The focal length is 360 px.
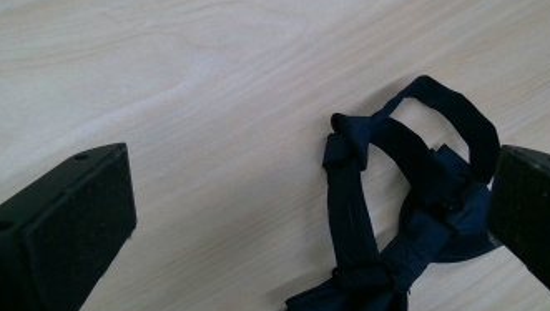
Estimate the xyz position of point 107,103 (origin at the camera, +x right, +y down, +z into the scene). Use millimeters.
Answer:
(-72, -22, 157)

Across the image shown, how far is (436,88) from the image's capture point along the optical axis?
0.566 feet

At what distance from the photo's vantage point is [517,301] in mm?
167

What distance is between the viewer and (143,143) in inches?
6.15

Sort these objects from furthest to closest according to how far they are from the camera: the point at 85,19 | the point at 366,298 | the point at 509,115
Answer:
the point at 509,115
the point at 85,19
the point at 366,298

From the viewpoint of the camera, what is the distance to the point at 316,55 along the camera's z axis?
17.7 cm

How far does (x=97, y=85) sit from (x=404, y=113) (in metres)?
0.143

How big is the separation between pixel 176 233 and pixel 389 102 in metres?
0.114

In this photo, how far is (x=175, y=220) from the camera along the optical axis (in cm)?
15.2

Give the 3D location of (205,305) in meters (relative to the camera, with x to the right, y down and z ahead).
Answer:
(-0.028, 0.061, 0.147)

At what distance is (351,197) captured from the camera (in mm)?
150

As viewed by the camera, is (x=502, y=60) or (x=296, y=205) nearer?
(x=296, y=205)

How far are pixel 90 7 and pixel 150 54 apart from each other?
34 mm

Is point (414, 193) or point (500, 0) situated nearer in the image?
point (414, 193)

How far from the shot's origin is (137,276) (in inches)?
5.72

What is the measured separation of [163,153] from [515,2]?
0.212 meters

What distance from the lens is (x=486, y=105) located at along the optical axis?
18.6cm
